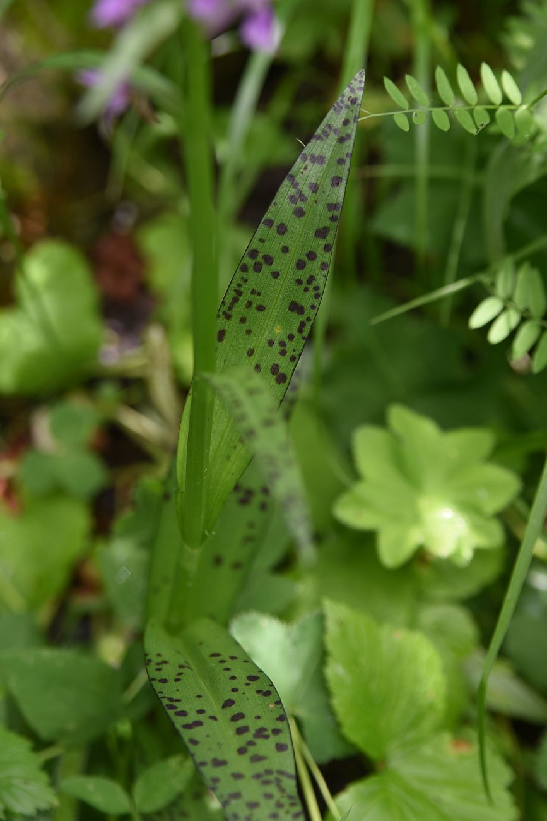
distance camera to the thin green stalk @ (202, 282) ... 22.4cm
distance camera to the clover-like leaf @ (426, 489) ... 32.7cm
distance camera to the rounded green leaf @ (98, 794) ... 26.1cm
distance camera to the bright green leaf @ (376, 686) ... 28.8cm
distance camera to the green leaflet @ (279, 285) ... 24.7cm
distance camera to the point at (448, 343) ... 40.0cm
